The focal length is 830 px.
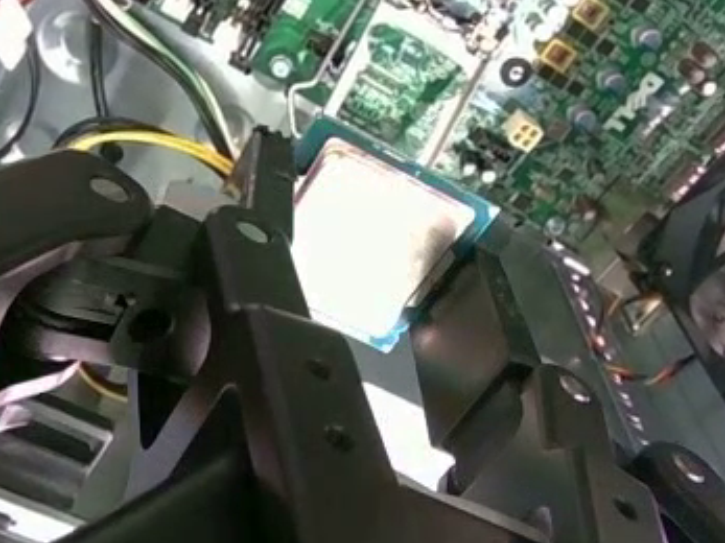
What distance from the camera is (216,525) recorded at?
0.07 m

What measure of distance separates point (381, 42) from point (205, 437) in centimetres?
23.8

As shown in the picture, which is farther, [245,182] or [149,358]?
[245,182]

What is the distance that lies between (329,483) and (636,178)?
0.29m

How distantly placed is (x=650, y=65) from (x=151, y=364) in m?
0.26

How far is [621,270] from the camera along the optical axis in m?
0.33

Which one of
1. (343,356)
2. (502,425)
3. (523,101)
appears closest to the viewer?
(343,356)

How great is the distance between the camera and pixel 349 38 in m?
0.30

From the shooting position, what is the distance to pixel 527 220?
0.35 meters

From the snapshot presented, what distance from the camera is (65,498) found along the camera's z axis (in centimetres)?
22.7

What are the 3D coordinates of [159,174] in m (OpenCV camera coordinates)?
(-0.085, -0.041, 0.343)

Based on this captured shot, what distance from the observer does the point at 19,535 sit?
22.2 cm

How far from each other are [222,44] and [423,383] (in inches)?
6.96

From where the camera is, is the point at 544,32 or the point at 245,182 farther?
the point at 544,32

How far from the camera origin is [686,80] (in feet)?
1.03

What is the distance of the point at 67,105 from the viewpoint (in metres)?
0.32

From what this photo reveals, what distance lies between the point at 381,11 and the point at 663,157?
5.10 inches

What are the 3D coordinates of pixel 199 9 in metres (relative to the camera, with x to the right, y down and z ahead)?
(-0.056, -0.090, 0.281)

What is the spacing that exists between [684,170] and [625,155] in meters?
0.03

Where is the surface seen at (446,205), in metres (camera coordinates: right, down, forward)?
(0.015, -0.012, 0.152)

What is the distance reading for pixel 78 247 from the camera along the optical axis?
0.10 metres

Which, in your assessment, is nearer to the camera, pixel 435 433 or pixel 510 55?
pixel 435 433

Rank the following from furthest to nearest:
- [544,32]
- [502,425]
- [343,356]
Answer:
[544,32] > [502,425] > [343,356]
